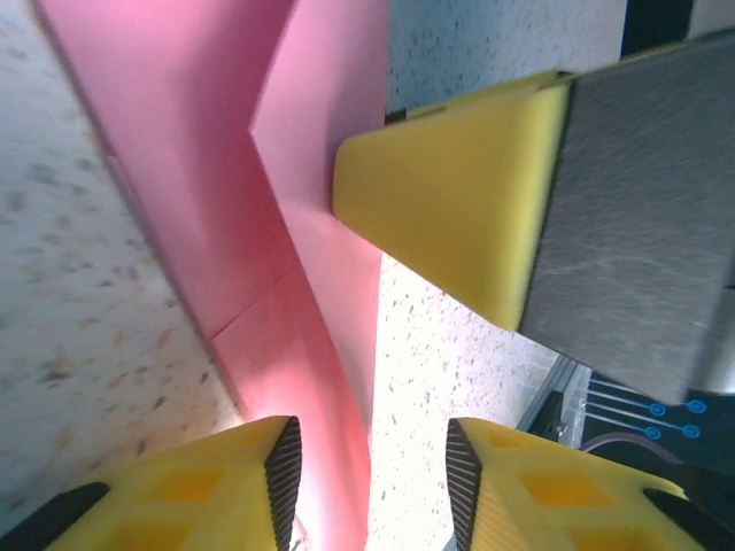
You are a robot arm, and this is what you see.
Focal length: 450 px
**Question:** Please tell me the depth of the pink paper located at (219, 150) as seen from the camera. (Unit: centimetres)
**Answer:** 8.5 centimetres

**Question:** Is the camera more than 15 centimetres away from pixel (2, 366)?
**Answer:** No

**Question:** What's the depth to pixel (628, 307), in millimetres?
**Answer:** 68 millimetres

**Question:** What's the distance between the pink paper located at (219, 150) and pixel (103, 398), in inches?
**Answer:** 1.9 inches

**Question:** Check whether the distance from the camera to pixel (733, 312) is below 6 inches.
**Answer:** Yes

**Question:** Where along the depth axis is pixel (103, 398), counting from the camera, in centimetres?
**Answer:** 7.5 centimetres

